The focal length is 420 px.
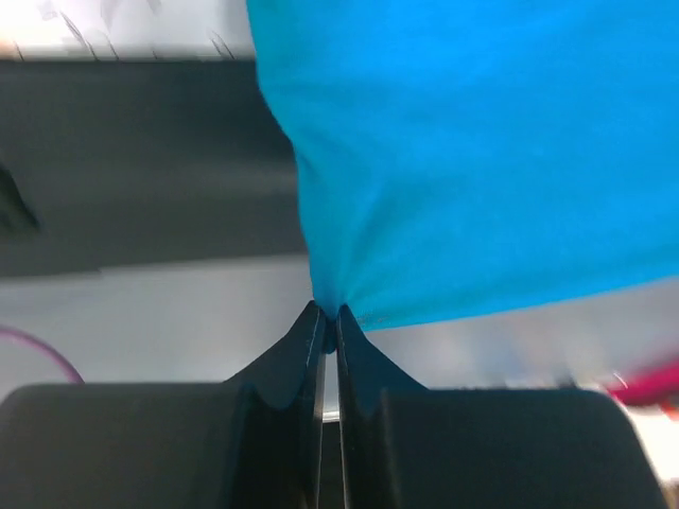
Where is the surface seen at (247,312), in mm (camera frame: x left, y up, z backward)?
(62, -40, -308)

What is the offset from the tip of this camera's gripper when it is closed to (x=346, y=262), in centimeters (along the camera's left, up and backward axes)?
(-0.8, 1.6, -2.6)

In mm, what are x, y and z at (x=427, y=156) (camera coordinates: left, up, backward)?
(-40, 42, -172)

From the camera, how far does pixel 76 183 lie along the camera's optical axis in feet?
0.590

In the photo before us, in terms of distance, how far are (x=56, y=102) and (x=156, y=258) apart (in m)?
0.105

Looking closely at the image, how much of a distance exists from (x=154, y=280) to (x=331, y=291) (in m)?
0.138

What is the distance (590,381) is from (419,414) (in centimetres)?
73.3

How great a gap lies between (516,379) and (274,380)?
58.2 centimetres

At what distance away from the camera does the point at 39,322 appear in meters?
0.282

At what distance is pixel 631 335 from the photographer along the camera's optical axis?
463mm

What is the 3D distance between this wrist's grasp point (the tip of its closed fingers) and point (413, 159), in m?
0.072

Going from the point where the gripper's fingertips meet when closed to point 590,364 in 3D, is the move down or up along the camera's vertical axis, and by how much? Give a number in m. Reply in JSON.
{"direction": "down", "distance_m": 0.124}

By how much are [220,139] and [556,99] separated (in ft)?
0.442

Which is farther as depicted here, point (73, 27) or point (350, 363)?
point (73, 27)

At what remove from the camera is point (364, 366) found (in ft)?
0.280

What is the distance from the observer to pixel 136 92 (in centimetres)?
14.7

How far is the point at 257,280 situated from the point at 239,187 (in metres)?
0.089

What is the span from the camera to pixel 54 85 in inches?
5.53

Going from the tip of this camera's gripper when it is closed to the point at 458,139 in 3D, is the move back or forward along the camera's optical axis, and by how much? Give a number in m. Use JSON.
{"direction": "forward", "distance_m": 0.020}

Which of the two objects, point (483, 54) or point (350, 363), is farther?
point (483, 54)

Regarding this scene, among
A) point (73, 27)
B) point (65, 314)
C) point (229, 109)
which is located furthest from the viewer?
point (65, 314)

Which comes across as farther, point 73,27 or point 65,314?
point 65,314

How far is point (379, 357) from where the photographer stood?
0.298 feet

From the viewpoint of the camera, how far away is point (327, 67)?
0.141 meters

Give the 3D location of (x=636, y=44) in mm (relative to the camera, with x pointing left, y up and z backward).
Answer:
(-110, 77, -148)

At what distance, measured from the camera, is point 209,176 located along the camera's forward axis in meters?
0.186

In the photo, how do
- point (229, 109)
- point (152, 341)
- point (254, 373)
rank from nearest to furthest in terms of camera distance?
point (254, 373)
point (229, 109)
point (152, 341)
